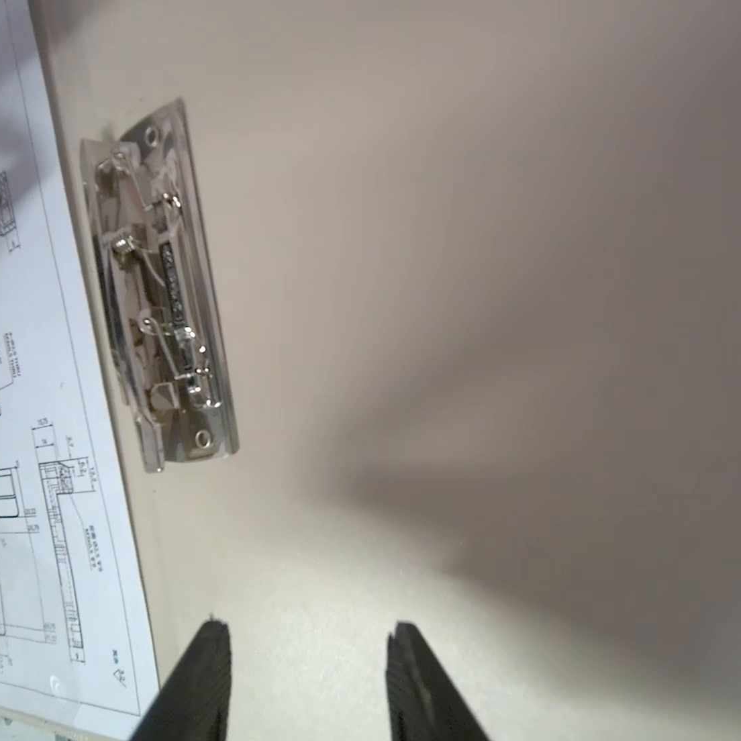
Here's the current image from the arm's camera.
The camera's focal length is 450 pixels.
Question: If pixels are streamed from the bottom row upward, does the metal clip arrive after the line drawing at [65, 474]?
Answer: yes

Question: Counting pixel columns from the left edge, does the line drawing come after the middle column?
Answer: no

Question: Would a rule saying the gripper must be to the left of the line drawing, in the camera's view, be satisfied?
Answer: no

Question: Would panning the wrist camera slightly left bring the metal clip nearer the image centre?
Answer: yes

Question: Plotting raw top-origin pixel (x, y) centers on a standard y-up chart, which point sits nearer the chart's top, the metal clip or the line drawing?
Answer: the line drawing

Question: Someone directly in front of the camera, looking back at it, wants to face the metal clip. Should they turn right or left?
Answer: right

